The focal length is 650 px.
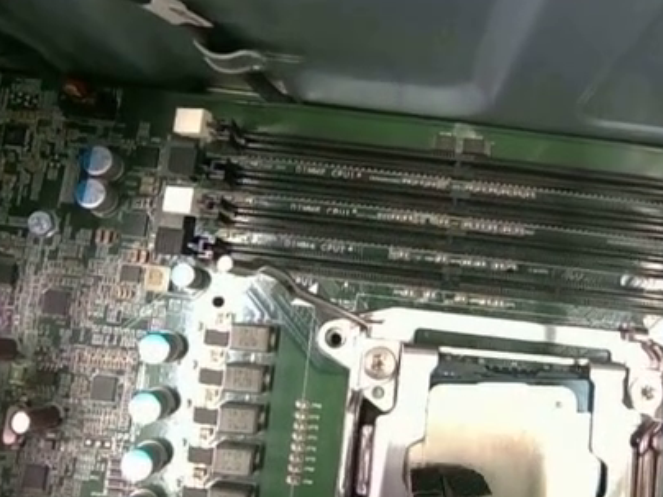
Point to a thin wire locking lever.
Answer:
(309, 296)

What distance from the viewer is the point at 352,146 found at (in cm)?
17.7

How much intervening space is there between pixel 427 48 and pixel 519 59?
0.069 feet

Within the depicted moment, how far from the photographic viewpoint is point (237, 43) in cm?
16.2

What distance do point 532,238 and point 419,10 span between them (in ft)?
0.232

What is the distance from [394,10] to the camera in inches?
5.24

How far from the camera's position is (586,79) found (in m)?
0.144

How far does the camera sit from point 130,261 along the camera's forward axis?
7.12 inches

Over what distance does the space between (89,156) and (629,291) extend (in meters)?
0.147

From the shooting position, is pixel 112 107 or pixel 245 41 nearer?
pixel 245 41

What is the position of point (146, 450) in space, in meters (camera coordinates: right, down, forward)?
(-0.046, 0.050, 0.168)

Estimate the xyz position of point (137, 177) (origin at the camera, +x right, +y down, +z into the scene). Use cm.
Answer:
(-5.2, -1.9, 18.4)

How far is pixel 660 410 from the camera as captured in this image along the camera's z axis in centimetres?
16.0

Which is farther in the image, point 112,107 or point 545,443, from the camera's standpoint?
point 112,107

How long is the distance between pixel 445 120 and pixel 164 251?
8.1 centimetres

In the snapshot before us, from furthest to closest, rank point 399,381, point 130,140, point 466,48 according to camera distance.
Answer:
point 130,140 → point 399,381 → point 466,48

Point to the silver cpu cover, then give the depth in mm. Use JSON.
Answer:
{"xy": [652, 456], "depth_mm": 158}

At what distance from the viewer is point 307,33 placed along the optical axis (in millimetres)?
151

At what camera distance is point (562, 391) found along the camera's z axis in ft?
0.527
